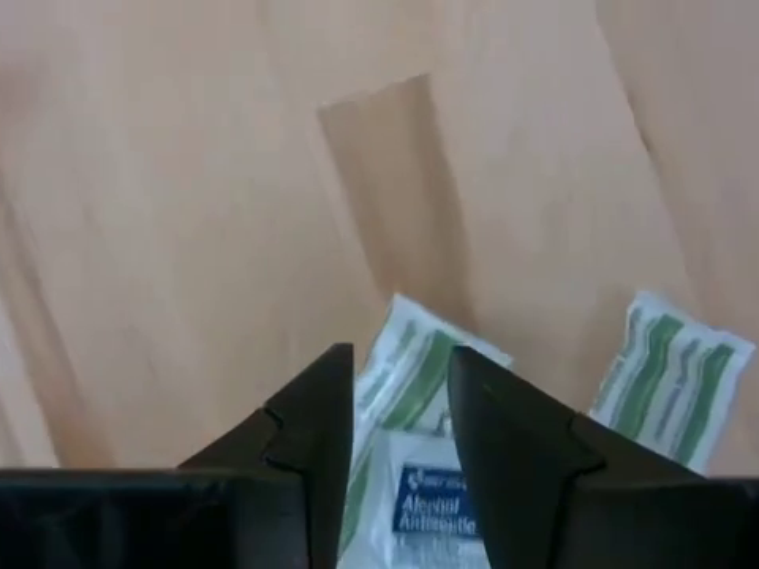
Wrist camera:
1. What is the position of the blue label expressed in the camera frame? Axes: x right, y down, z forward. Answer in cm.
[1.9, 5.4, 13.2]
2. If the camera's axes are x right, y down, z forward, what are the coordinates of the green-white strip relative to the camera, in cm?
[1.3, 1.7, 13.5]
